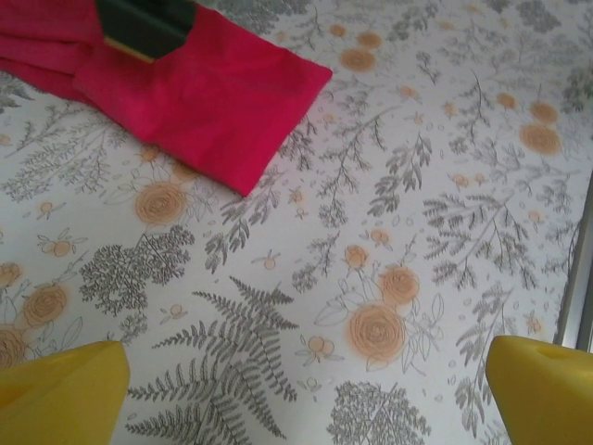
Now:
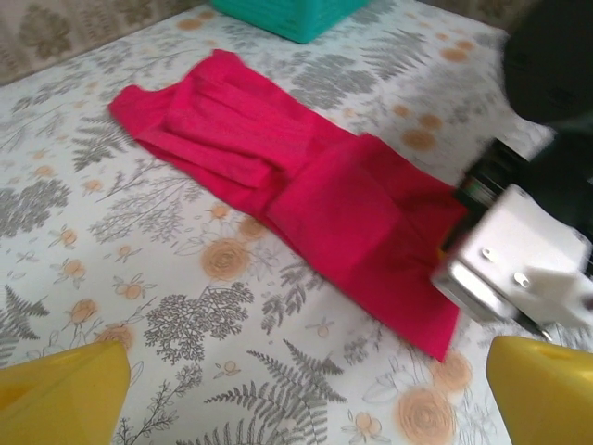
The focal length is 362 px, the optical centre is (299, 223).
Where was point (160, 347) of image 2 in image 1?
[99, 300]
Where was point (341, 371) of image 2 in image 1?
[291, 299]
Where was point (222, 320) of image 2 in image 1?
[163, 265]
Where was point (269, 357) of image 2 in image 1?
[216, 295]
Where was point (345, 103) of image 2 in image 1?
[278, 27]
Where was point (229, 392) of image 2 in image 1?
[177, 335]
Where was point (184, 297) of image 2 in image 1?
[120, 247]
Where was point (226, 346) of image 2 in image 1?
[170, 290]
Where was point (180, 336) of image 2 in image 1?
[119, 287]
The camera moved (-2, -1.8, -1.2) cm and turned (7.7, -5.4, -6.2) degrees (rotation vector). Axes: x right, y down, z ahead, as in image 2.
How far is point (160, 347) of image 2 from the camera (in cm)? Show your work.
Same point in image 1: (99, 300)
Lens distortion: small
Corrected for the turn = (99, 300) rotated by (-7.7, 5.4, 6.2) degrees = (126, 327)
Disparity in x = 126 - 160 = -34 px
Pixels from centre = 126 - 299 = -173 px
Depth = (focal length * move right - pixels from centre * move ahead) / disparity = (362 * (-2) - (-173) * (-1.2)) / (-34) = (-724 - 207.6) / (-34) = -931.6 / (-34) = 27.4 cm
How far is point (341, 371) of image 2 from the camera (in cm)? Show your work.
Same point in image 1: (291, 299)
Lens distortion: small
Corrected for the turn = (291, 299) rotated by (-7.7, 5.4, 6.2) degrees = (314, 352)
Disparity in x = 314 - 341 = -27 px
Pixels from centre = 314 - 299 = 15 px
Depth = (focal length * move right - pixels from centre * move ahead) / disparity = (362 * (-2) - 15 * (-1.2)) / (-27) = (-724 - (-18)) / (-27) = -706 / (-27) = 26.1 cm
